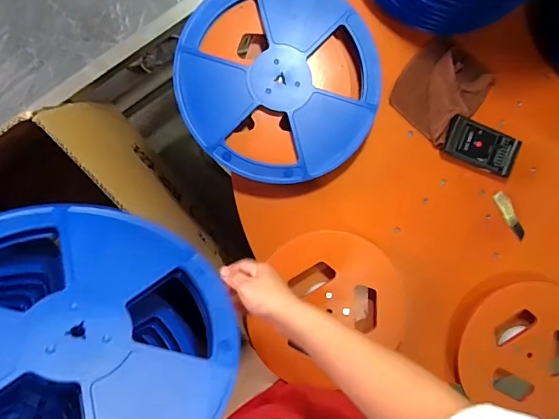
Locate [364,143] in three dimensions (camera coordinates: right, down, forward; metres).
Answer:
(0.149, -0.114, 0.725)

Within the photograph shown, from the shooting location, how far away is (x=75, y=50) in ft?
2.467

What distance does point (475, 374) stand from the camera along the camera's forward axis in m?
0.733

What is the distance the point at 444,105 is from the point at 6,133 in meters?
0.661

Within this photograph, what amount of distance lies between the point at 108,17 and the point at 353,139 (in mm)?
472

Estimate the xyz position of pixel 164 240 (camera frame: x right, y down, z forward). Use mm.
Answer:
(-144, 39, 545)

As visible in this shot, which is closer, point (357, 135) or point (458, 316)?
point (357, 135)

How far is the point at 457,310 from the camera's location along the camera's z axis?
76.1 cm

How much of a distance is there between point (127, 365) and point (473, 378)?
600 mm

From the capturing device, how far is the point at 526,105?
93.1 centimetres

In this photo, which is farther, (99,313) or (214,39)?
(214,39)

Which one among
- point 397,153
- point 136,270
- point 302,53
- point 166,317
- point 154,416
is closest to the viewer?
point 154,416

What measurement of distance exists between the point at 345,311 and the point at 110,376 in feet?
1.321

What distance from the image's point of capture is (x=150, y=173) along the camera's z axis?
90.3 cm

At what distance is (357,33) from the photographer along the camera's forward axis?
0.666 m

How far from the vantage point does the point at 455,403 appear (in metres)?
0.359

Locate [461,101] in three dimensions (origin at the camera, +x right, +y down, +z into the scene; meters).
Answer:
(0.319, -0.189, 0.714)

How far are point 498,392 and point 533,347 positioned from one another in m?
0.104

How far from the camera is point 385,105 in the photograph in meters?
0.712

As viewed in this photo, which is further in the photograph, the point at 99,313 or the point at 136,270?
the point at 136,270

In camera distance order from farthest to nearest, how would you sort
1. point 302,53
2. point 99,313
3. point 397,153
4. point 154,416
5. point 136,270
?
point 397,153, point 302,53, point 136,270, point 99,313, point 154,416

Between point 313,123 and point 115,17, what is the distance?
39.4cm

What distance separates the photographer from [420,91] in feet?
2.413
